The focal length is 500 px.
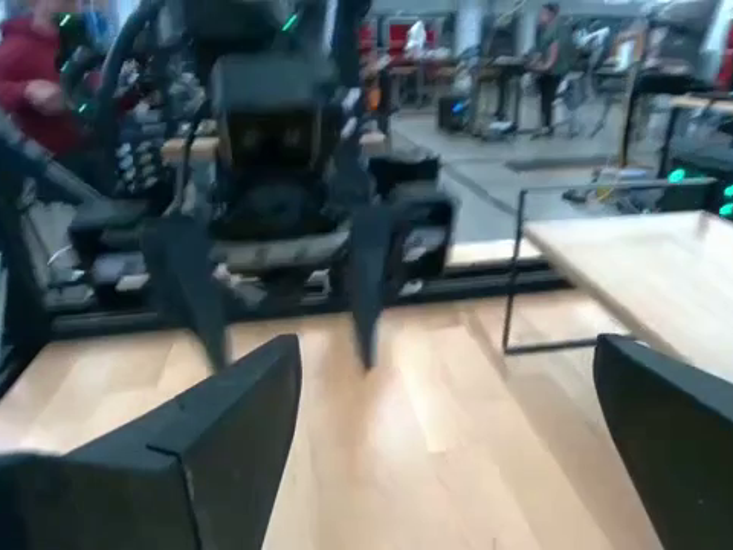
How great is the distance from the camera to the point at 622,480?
362 mm

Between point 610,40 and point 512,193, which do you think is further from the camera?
point 610,40

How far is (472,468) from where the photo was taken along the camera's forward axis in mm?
381

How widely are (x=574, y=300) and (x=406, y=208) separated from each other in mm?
465

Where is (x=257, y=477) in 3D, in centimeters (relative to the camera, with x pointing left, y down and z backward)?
(1.7, 3.2, -8.1)

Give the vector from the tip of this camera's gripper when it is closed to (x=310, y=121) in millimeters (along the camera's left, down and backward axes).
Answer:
(43, -87, -116)

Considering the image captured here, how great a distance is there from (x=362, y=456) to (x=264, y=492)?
1.094 feet

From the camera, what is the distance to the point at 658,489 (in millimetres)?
81

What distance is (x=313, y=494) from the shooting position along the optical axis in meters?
0.37

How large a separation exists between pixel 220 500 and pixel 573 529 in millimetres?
336

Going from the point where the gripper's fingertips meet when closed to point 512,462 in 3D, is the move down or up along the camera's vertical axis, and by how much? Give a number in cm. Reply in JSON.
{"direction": "down", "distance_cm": 13.0}

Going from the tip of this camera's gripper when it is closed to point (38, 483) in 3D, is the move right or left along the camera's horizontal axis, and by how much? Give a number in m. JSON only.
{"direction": "left", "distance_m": 0.044}

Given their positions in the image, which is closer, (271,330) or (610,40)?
(271,330)

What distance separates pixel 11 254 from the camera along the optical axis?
536mm

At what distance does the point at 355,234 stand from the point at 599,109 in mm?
5235

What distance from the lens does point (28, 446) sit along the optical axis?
42.8 cm

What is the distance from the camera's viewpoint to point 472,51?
15.793 feet

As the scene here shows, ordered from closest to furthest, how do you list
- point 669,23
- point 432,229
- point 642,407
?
point 642,407, point 432,229, point 669,23

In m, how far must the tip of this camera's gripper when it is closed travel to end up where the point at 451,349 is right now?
0.44

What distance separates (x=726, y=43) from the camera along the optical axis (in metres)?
3.08

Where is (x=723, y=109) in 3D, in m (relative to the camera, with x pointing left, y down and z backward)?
(-2.192, -1.020, -2.873)

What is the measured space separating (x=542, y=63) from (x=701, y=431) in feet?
17.45

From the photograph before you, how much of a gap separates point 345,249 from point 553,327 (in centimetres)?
39.7

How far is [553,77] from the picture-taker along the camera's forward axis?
469.3 cm

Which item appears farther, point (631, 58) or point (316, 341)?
point (631, 58)

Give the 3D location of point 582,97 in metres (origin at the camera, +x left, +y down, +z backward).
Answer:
(-2.114, -1.741, -4.685)

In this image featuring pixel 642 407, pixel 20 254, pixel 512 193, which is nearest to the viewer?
pixel 642 407
